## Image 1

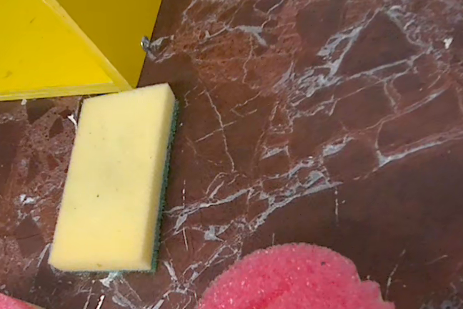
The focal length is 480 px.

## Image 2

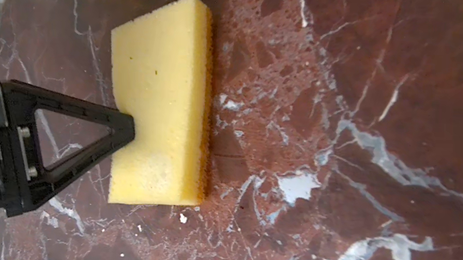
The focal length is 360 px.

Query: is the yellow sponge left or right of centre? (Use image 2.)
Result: Left
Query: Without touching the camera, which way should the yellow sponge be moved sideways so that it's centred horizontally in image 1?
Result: Right
